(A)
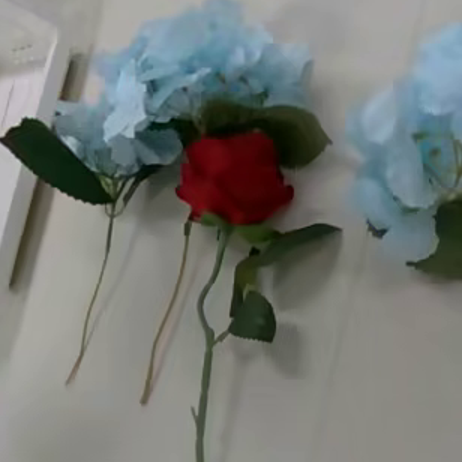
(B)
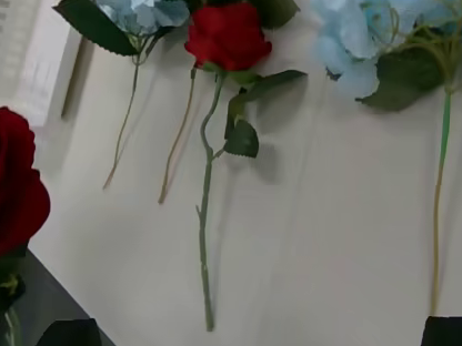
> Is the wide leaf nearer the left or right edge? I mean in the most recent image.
left
